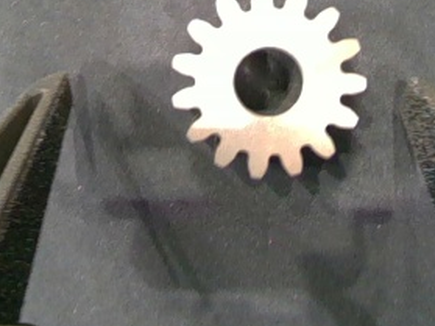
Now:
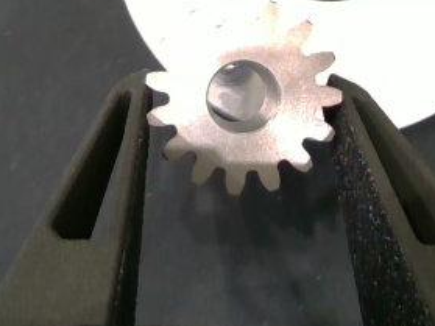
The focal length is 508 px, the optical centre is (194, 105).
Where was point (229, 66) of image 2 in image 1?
moved
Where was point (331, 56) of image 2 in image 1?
moved
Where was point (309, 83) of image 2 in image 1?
moved
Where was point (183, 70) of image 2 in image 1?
moved
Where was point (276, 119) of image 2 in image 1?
moved
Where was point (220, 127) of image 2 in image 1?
moved
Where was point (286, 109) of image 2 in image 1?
moved
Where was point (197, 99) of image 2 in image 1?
moved
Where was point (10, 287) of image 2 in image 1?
on the gripper
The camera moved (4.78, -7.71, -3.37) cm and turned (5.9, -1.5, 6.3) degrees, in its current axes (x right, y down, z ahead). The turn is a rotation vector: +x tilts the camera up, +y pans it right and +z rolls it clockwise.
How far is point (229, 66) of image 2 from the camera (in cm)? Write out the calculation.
Match in image 1: it moved, so can't triangulate
Depth by eye ≈ 10.8 cm
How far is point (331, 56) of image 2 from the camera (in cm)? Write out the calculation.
Match in image 1: it moved, so can't triangulate
Depth by eye ≈ 10.5 cm
